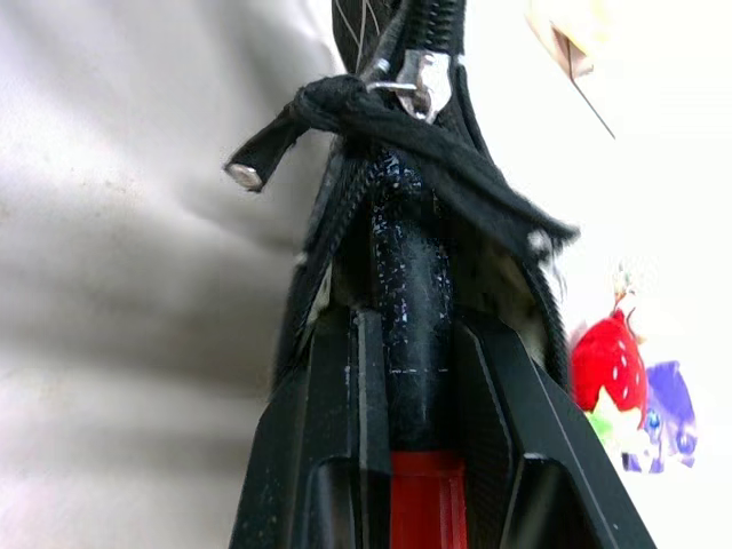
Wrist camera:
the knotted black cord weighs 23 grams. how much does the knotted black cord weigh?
the knotted black cord weighs 23 grams.
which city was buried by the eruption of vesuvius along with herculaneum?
pompeii, in 79 ad
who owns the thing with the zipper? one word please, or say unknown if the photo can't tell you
unknown
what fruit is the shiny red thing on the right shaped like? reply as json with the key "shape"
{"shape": "strawberry"}
The point at (124, 474) or the spot @ (414, 344): which one is nearer the camera?
spot @ (414, 344)
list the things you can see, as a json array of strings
["black gripper jaws", "black zippered pouch", "knotted black cord", "black and red cylinder", "red strawberry-shaped trinket", "shiny purple object", "grey fabric-like surface", "white surface"]
